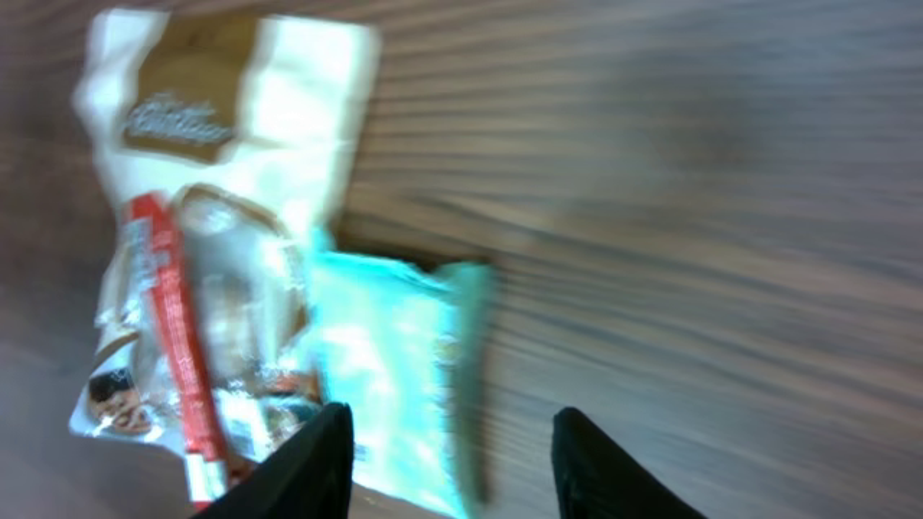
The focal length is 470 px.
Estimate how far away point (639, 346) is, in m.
0.16
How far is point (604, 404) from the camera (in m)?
0.17
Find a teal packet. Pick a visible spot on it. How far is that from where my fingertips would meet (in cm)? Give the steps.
Where the fingertips would meet: pixel (456, 429), depth ≈ 9.5 cm
Teal packet: pixel (398, 317), depth ≈ 15.9 cm
Forward = object depth − fingertip depth = 15.9 − 9.5 = 6.4 cm
Right of the fingertips ≈ -2.0 cm
Down from the fingertips ≈ -1.4 cm
Total distance = √(forward² + right² + down²) = √(6.4² + (-2.0)² + (-1.4)²) = 6.8 cm
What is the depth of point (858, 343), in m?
0.13
